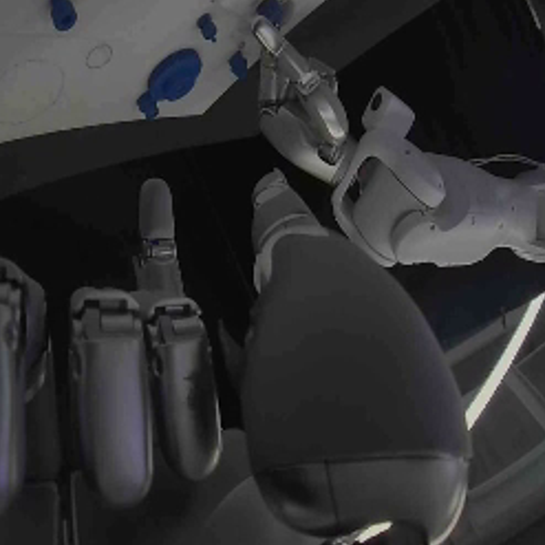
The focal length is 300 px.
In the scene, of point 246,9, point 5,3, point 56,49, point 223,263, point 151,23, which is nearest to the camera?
point 5,3

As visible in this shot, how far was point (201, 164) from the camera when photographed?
2.659 ft

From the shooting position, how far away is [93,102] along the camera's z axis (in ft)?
0.736

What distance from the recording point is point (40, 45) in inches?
5.05

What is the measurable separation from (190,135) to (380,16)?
408mm

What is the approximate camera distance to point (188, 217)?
748mm

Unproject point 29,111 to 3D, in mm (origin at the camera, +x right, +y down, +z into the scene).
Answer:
(-190, -105, 169)

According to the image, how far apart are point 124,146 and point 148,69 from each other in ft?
0.495

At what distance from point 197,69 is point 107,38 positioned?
0.122 m

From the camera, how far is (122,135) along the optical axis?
0.331m

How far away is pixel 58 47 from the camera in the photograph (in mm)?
141

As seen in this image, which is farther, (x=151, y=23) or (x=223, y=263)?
(x=223, y=263)

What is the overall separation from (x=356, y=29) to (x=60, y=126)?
0.505 meters

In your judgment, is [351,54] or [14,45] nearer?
[14,45]

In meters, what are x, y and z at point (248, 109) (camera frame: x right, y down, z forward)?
(-0.043, -0.265, 0.564)

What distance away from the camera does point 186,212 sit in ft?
2.443

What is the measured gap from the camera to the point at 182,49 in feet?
0.810

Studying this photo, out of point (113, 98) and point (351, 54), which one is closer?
point (113, 98)

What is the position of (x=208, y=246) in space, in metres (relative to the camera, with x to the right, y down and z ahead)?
(-0.171, -0.057, 0.784)

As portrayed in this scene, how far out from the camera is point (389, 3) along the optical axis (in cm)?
42.8

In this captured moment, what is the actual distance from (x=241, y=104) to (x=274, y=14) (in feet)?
0.932

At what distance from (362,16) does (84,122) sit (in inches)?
18.17

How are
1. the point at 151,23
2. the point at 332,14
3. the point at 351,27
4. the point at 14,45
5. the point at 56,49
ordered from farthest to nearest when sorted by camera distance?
the point at 351,27
the point at 332,14
the point at 151,23
the point at 56,49
the point at 14,45
